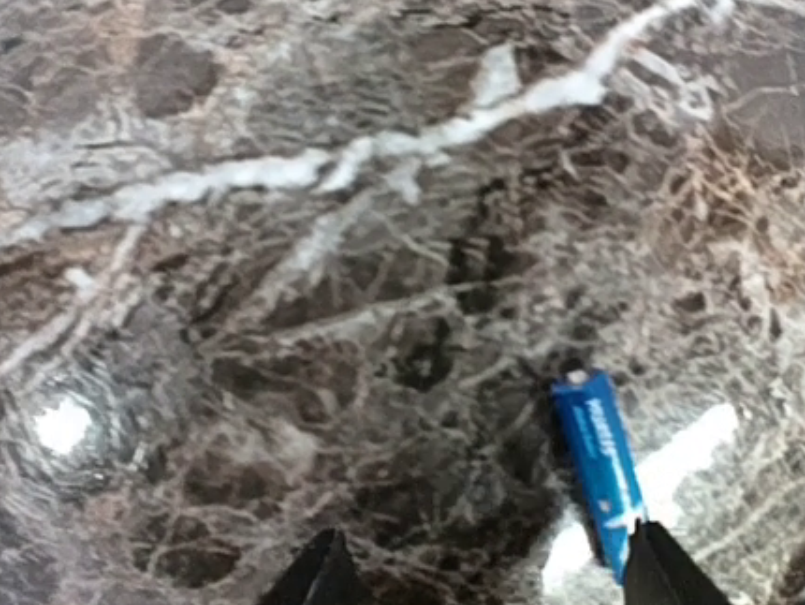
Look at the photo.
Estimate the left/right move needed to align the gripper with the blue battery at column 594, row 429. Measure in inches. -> Right 0.7 in.
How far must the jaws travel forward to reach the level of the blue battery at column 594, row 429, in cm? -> Approximately 1.9 cm.
